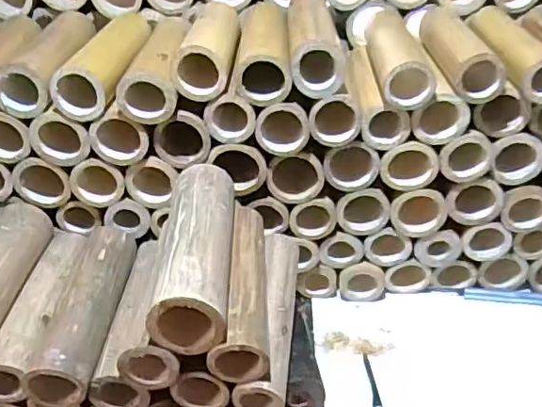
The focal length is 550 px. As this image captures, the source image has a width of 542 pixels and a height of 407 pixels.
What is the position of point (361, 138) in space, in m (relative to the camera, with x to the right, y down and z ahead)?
(0.089, -0.063, 0.541)

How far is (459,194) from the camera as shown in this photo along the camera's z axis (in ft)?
1.89

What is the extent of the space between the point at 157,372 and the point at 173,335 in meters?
0.05

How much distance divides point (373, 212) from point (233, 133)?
6.94 inches

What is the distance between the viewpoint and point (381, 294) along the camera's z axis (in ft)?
2.09

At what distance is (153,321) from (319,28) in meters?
0.30

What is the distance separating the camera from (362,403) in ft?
1.71

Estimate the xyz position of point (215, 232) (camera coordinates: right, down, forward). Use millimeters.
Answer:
(-46, 24, 466)

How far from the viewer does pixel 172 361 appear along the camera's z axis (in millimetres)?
426

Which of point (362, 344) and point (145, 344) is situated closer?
point (145, 344)

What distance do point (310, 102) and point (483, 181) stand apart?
0.20 metres

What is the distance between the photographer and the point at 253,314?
0.45 meters

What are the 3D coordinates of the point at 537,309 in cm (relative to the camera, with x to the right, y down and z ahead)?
(30.8, 12.2, 64.1)

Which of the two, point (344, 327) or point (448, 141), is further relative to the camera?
point (344, 327)

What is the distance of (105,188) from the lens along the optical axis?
1.822ft

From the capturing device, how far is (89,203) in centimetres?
56.5

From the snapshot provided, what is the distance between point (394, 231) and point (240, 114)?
214 millimetres

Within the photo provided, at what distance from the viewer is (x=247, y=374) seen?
434mm

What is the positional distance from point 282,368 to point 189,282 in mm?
124

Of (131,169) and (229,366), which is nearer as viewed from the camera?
(229,366)

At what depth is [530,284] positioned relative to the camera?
0.64 meters

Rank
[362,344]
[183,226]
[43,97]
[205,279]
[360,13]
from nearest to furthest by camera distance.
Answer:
[205,279] → [183,226] → [43,97] → [362,344] → [360,13]

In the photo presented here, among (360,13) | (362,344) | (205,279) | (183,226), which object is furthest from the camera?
(360,13)
